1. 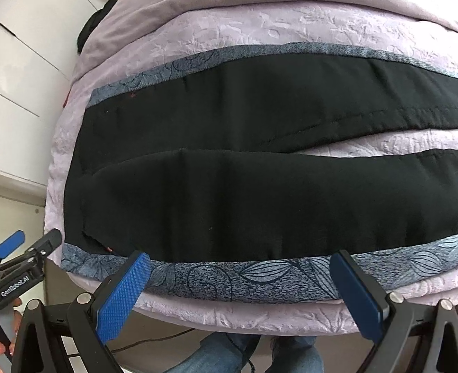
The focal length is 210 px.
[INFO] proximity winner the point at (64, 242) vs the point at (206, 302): The point at (206, 302)
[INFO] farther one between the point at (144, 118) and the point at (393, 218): The point at (144, 118)
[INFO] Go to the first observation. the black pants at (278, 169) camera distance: 0.178m
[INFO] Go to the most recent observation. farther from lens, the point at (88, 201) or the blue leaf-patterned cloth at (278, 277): The point at (88, 201)
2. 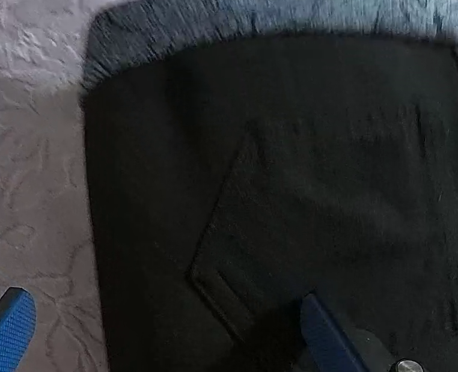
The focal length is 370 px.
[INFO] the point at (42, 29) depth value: 0.207m
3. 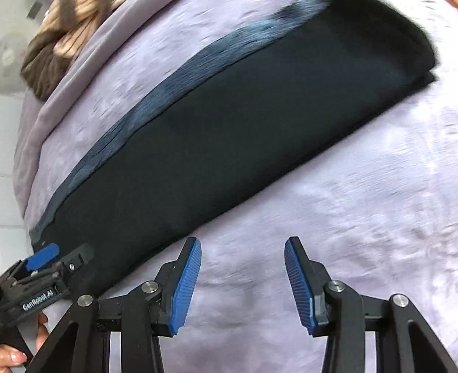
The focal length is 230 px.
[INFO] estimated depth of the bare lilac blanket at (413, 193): 0.127m
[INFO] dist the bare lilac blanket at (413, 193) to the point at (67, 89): 0.557m
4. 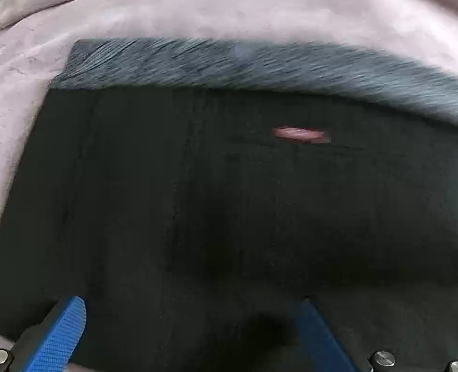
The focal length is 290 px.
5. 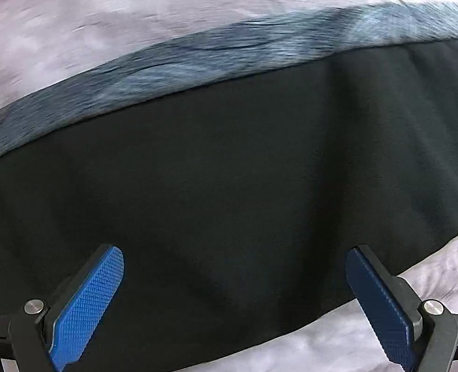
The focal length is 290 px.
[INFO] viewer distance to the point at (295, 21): 0.189m
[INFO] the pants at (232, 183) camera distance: 0.171m
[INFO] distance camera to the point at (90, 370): 0.152m
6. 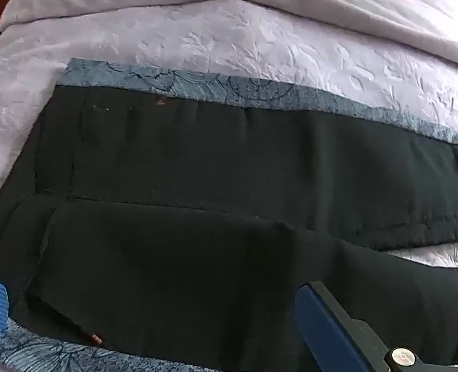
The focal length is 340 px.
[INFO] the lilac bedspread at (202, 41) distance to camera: 0.403m
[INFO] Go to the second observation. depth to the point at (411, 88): 0.173m
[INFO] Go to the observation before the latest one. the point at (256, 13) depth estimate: 0.190m
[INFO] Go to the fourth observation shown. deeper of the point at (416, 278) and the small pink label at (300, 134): The small pink label at (300, 134)
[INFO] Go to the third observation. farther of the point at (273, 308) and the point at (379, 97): The point at (273, 308)
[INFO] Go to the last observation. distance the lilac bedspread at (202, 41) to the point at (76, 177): 0.231m
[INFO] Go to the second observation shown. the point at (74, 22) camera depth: 0.208m
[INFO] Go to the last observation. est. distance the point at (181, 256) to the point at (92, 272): 0.072m
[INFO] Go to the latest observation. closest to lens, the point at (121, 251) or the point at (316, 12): The point at (121, 251)
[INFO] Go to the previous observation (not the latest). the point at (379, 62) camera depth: 0.183m
